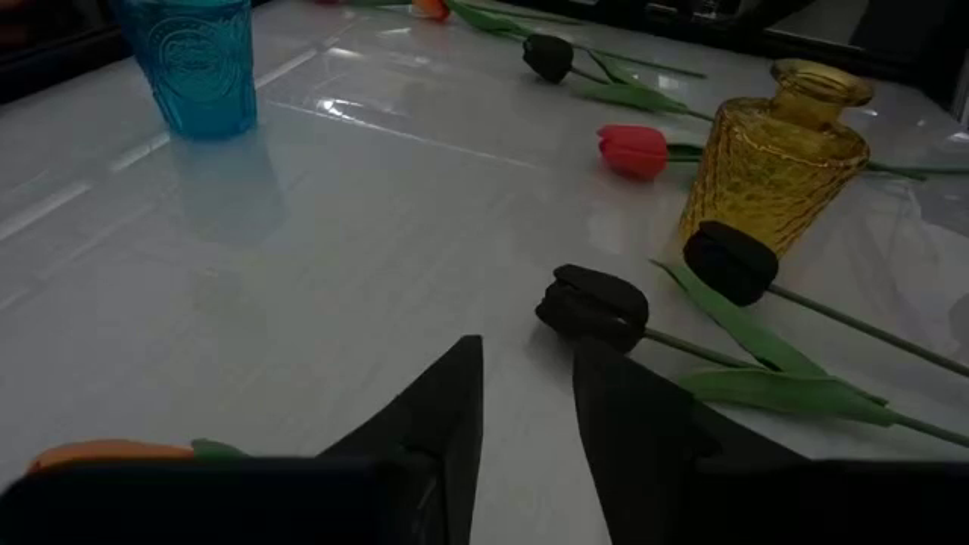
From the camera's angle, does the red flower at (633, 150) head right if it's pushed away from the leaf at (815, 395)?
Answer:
no
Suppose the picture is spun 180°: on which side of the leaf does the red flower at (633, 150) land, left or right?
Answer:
right
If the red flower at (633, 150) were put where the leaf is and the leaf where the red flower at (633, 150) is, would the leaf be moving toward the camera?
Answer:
no
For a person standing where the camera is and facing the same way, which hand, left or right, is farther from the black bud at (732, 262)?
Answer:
left
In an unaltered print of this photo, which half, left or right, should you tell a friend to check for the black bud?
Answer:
right
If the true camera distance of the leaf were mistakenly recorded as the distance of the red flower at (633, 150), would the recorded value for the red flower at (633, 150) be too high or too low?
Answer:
too low
